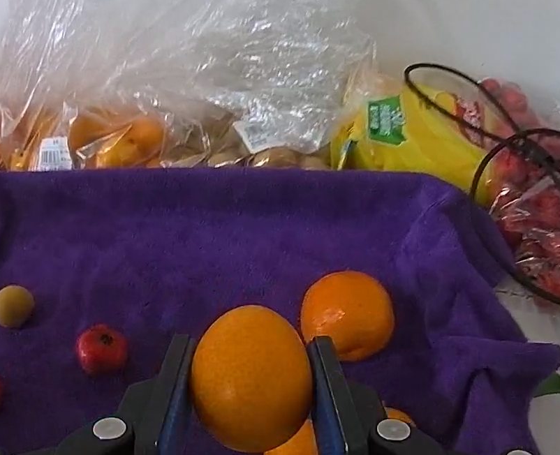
Question: What's the distance to the point at (465, 370) from the camera position?
Answer: roughly 16.3 cm

Question: Which is the far one, the point at (265, 284) or the point at (397, 106)?
Answer: the point at (397, 106)

Question: 30 cm: is the point at (88, 287) farther than that from the camera? (Y/N)
Answer: N

Question: What's the camera's distance to the point at (54, 19)?
Answer: roughly 23.9 cm

Question: How far do you reckon the point at (60, 329) is from the point at (229, 427)?
Answer: roughly 17.0 cm

Question: Depth-wise, which is further back, the point at (229, 427) or the point at (60, 329)?
Answer: the point at (60, 329)

